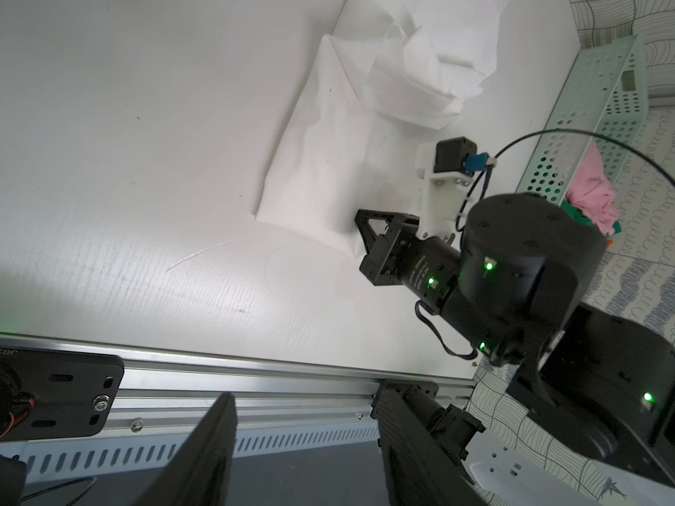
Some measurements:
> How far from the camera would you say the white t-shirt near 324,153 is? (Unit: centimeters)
32.0
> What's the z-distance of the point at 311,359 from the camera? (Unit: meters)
0.401
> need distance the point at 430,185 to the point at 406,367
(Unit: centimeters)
37.9
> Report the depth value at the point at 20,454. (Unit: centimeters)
20.9
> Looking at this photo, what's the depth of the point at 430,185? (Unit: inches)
11.4
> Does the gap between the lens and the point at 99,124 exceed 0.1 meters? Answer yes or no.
yes
